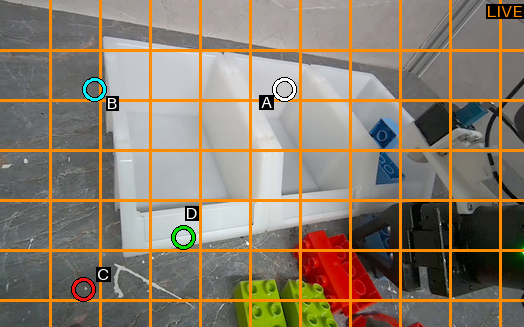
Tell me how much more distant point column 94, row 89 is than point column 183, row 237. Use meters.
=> 0.104 m
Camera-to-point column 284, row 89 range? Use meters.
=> 0.377 m
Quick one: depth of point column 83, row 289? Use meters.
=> 0.185 m
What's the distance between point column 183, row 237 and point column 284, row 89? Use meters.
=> 0.237 m
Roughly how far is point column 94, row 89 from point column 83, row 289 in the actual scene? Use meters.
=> 0.219 m
